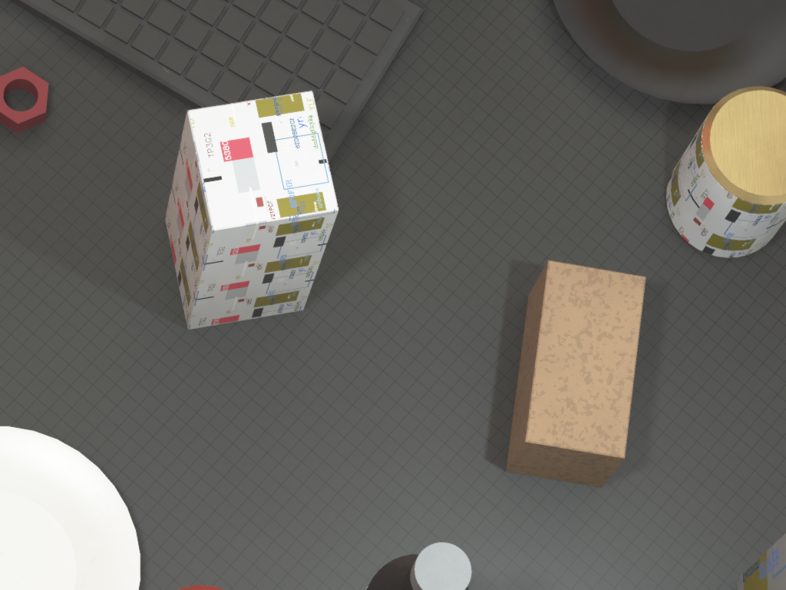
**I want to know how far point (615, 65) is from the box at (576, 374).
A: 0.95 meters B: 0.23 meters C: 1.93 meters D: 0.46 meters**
B

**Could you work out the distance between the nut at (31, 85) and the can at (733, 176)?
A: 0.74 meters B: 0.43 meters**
B

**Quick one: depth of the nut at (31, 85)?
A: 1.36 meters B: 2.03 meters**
B

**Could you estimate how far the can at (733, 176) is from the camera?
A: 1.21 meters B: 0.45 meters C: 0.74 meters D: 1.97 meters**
D

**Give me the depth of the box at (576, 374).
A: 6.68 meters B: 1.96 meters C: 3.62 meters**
B

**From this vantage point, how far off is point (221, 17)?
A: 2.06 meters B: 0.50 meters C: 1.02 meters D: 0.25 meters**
A

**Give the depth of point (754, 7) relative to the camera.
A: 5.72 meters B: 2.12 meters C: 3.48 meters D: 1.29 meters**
B

